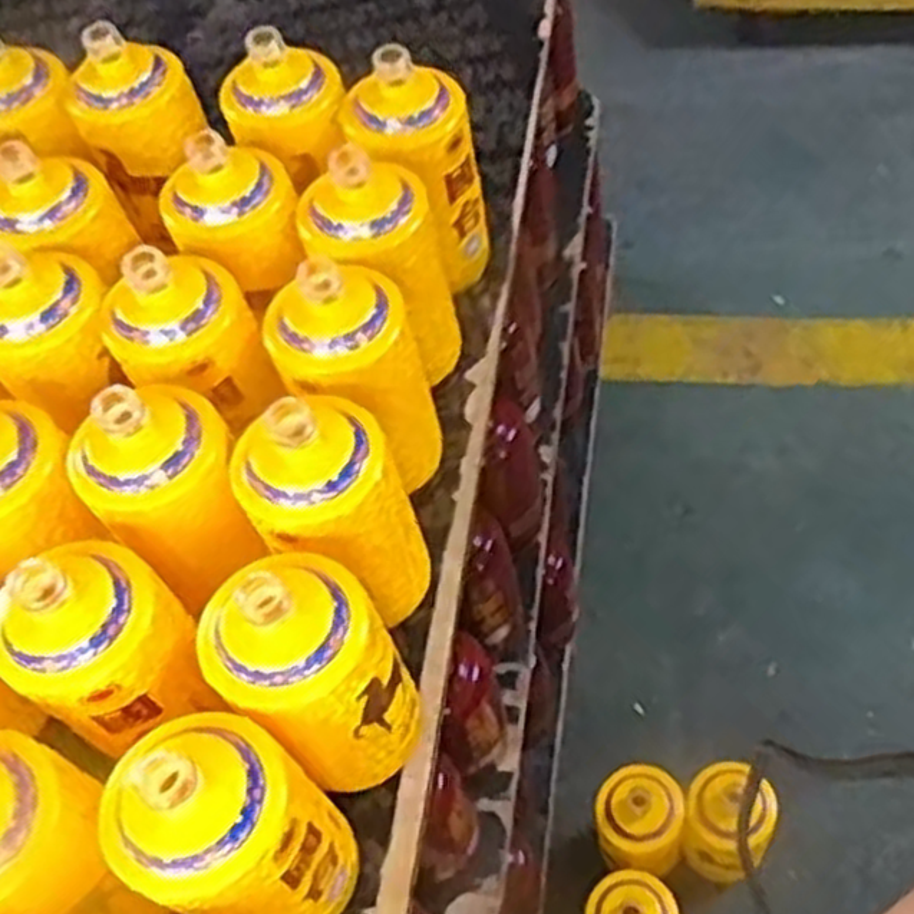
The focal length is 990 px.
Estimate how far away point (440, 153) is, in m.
0.696
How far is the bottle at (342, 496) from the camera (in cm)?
59.2
